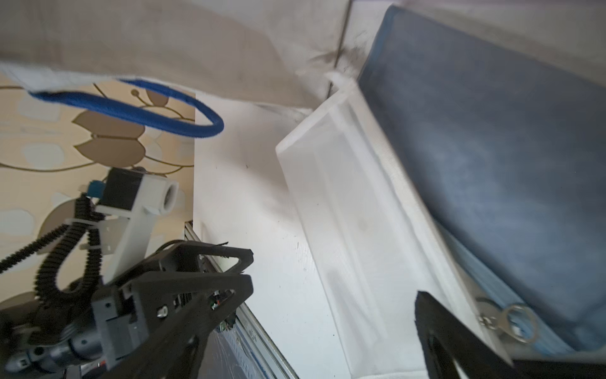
Operator: Would you say the blue-grey pouch at (491, 164) is farther from the viewer than the white translucent pencil pouch at (354, 230), or closer to the viewer?
Robot: closer
Operator: If the white translucent pencil pouch at (354, 230) were picked up and set down at the blue-grey pouch at (491, 164), which way would it have moved across the image: left or right?
Robot: right
Operator: As seen in the frame, should the white translucent pencil pouch at (354, 230) be carried up or down to reach the blue-grey pouch at (491, 164)?
Robot: up
